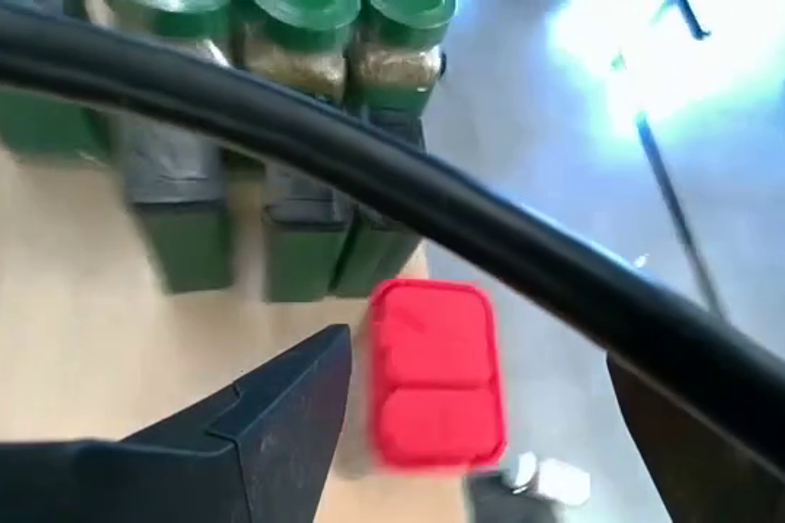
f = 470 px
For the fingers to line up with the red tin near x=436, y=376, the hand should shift 10 millimeters to the left.
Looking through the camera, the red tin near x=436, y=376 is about 150 millimeters away.
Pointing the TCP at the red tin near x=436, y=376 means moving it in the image down.
